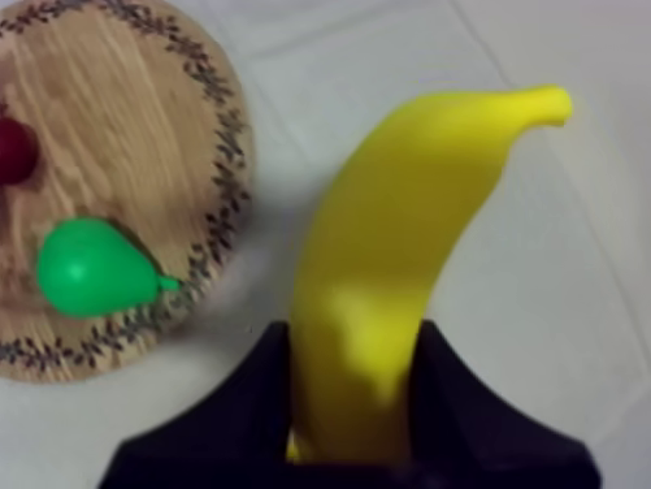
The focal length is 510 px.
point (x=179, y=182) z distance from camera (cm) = 34.1
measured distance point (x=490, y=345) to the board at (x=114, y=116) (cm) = 33.6
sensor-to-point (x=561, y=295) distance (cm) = 39.8
